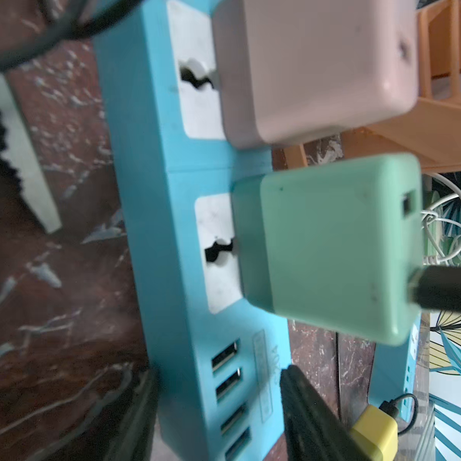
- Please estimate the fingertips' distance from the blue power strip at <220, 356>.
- 15 mm
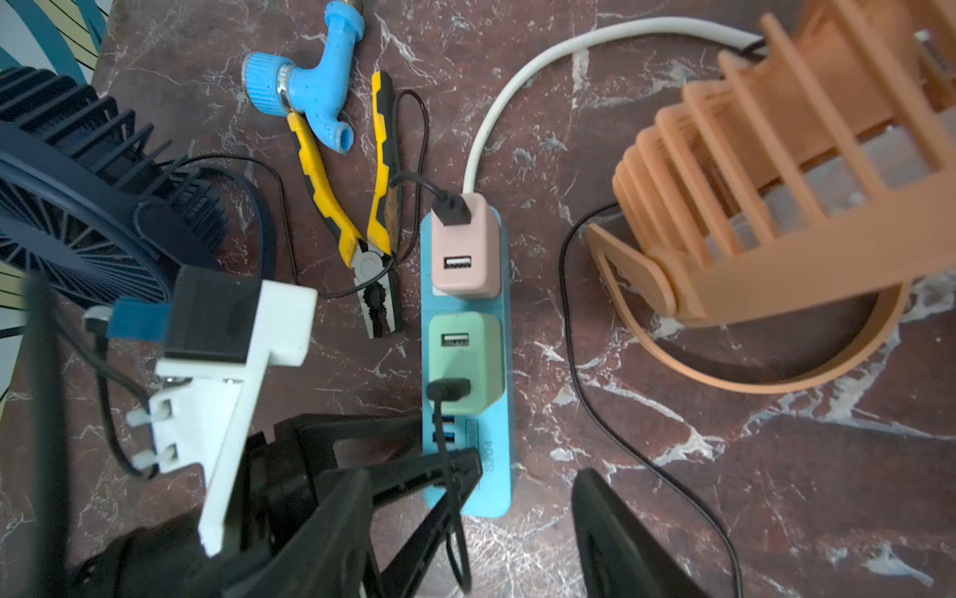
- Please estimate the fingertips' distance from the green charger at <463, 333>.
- 73 mm
